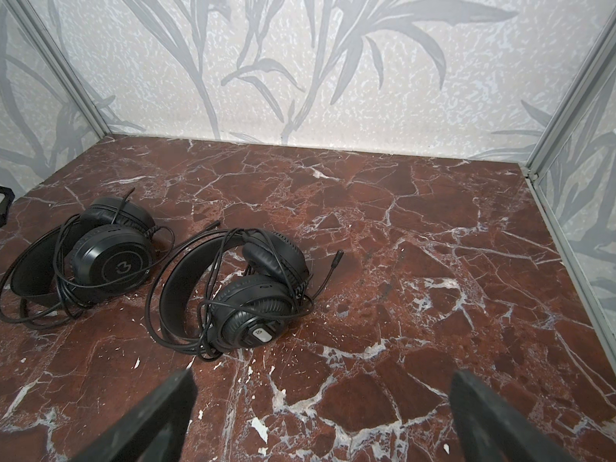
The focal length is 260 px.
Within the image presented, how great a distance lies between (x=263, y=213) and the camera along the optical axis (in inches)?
20.83

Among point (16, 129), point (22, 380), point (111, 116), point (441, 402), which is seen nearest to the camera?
point (441, 402)

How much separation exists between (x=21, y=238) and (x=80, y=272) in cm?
32.1

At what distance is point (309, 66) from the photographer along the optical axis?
1.918 ft

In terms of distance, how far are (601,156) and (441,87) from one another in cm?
29.8

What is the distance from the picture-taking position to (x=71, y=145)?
788 millimetres

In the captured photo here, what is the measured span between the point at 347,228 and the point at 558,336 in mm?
328

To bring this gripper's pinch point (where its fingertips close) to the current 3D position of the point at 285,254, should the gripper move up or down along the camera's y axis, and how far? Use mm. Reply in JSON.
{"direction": "up", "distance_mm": 22}

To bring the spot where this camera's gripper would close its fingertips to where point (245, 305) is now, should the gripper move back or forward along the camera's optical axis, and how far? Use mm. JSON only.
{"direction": "forward", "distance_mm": 200}

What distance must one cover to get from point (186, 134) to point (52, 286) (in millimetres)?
501

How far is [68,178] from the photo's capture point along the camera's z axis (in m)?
0.671

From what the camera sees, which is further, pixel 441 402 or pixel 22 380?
pixel 22 380

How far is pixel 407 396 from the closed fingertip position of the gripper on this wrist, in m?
0.273

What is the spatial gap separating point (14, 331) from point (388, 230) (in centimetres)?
60.9

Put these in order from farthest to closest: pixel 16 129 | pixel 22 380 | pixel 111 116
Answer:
pixel 111 116, pixel 16 129, pixel 22 380

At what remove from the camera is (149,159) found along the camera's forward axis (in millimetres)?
698

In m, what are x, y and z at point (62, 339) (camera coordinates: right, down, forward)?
(-0.356, 0.148, 0.392)

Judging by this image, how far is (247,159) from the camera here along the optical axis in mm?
660

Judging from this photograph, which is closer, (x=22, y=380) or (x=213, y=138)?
(x=22, y=380)

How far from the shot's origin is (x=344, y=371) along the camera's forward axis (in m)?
0.326

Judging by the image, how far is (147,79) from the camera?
0.708m

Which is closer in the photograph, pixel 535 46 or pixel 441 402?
pixel 441 402

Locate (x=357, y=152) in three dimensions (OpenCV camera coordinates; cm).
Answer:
(12.2, -17.9, 63.6)

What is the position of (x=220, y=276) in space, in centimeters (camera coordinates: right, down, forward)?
(-14.5, 7.1, 43.9)

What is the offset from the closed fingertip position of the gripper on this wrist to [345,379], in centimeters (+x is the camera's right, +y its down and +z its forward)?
(4.4, 12.2, 22.6)

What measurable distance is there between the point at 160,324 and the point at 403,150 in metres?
0.615

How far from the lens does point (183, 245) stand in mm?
486
